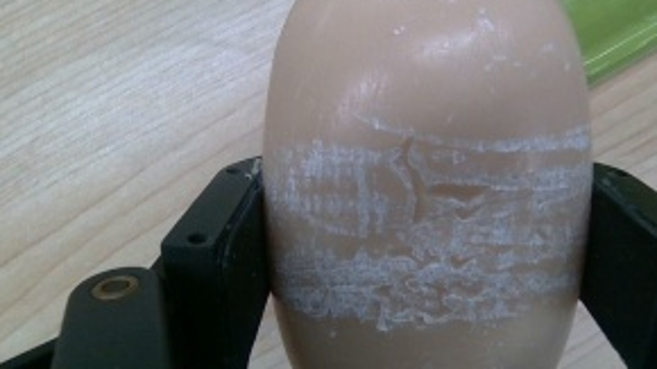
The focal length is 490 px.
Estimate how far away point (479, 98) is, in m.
0.06
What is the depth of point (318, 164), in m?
0.07
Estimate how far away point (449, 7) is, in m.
0.06
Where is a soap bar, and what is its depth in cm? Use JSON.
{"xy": [427, 159], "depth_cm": 6.3}
